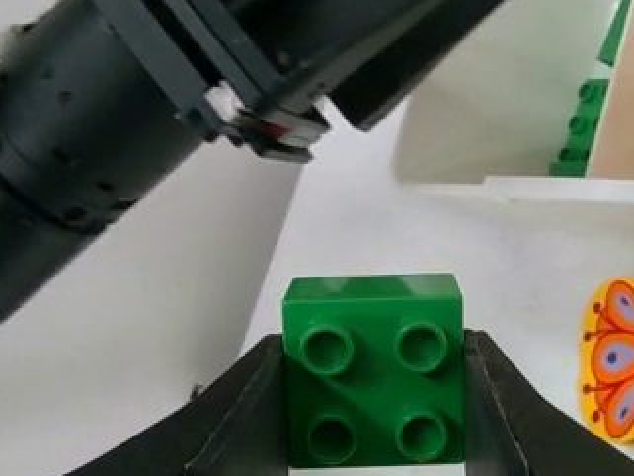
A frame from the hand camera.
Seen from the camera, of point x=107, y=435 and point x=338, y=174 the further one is point x=107, y=435.
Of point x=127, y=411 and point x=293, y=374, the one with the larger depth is point x=127, y=411.
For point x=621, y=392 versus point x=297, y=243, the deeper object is point x=297, y=243.
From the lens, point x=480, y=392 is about 11 cm away.
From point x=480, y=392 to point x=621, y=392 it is 19 cm.
